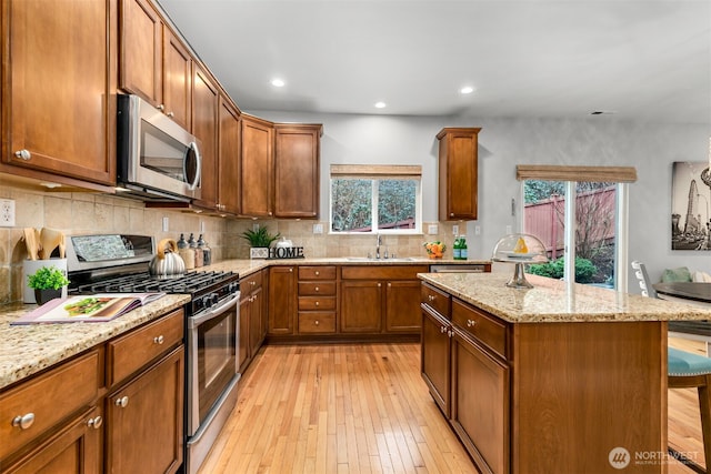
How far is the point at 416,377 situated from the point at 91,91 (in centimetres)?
275

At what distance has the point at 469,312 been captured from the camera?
1662 millimetres

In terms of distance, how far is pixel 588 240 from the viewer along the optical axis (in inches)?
183

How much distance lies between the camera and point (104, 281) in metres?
1.83

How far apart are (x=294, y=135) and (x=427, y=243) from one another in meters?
2.09

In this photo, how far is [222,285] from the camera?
2.05 metres

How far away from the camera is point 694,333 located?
2.07 m

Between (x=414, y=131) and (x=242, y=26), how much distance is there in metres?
2.46

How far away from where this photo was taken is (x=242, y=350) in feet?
8.77

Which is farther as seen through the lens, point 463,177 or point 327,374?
point 463,177

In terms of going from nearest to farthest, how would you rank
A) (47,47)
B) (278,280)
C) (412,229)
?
(47,47) → (278,280) → (412,229)

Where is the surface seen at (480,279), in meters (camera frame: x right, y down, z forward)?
(0.83, 0.28, 2.26)

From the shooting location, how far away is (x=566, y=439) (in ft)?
4.26

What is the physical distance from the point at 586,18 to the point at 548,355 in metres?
2.50

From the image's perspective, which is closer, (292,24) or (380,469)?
(380,469)

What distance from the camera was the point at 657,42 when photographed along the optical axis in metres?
2.74

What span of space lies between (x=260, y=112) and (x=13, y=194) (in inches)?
123

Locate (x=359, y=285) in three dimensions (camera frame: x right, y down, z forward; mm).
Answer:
(42, 528, 3672)

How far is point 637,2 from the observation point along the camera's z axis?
90.0 inches

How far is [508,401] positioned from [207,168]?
250cm

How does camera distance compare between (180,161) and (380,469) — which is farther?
(180,161)

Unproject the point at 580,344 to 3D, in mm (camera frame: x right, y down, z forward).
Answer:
(864, 414, 1307)

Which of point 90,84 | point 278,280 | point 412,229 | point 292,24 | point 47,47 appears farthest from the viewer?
point 412,229
